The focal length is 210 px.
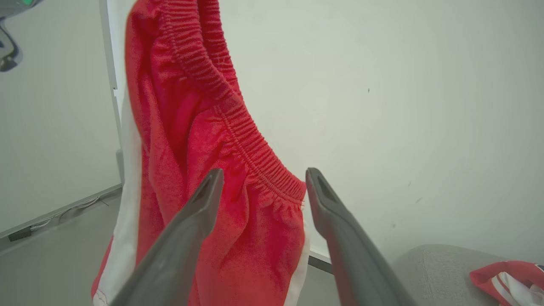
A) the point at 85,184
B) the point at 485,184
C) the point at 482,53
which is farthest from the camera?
the point at 85,184

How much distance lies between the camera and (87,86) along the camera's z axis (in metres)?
0.69

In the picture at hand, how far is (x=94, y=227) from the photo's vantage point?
2.629 feet

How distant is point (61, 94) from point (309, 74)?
786 mm

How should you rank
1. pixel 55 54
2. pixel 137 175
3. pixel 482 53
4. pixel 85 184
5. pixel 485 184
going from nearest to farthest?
pixel 137 175
pixel 482 53
pixel 485 184
pixel 55 54
pixel 85 184

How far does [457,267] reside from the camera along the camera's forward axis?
33.8 cm

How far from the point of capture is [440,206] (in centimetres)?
49.7

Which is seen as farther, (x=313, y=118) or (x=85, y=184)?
(x=85, y=184)

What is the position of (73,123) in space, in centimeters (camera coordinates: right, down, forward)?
(-69.1, -15.4, 67.7)

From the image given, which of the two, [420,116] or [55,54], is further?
[55,54]

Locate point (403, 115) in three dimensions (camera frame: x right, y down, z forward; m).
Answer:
(0.304, -0.123, 0.475)

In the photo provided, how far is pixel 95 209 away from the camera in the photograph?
2.859 ft

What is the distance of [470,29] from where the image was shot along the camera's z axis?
1.221ft

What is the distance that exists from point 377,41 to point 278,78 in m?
0.25

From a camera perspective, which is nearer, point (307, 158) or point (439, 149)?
point (439, 149)

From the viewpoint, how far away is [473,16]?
36.3 cm

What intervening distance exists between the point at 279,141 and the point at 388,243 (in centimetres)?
43.4

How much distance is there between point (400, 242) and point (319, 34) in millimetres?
588

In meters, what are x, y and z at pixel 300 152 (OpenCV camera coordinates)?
(0.081, -0.049, 0.615)

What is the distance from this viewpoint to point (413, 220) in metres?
0.53

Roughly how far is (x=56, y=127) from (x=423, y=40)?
3.454 ft

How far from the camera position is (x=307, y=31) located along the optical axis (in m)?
0.50

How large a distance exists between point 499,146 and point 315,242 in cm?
51.5
